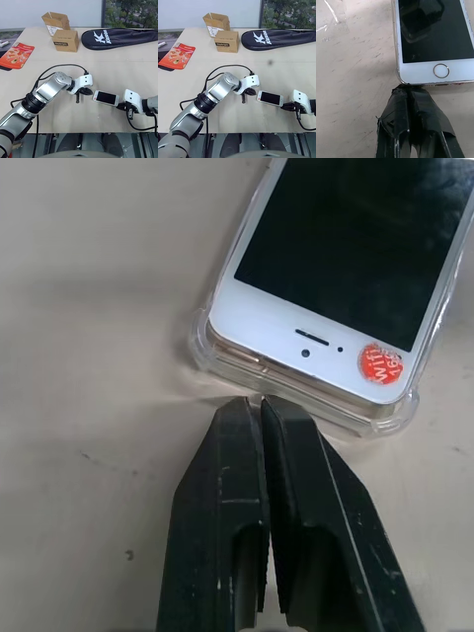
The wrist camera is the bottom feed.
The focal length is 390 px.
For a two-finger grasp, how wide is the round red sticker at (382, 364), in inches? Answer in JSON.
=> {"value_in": 0.5}
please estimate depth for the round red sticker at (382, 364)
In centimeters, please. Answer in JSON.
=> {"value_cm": 9.9}
